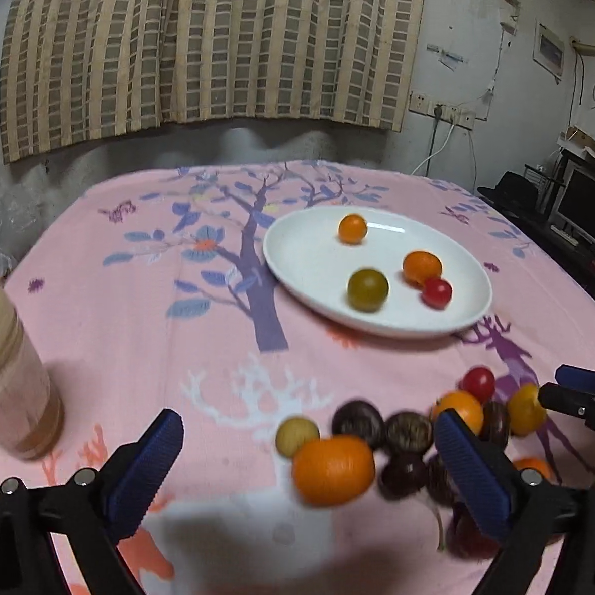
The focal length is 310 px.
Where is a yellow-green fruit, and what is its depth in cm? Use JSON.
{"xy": [296, 430], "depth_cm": 17.4}
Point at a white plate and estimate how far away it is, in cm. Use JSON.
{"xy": [305, 253], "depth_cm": 34.6}
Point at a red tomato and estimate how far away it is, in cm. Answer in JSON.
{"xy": [481, 382], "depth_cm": 20.9}
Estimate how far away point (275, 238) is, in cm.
32.9
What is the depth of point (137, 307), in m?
0.256
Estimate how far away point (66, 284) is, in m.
0.263
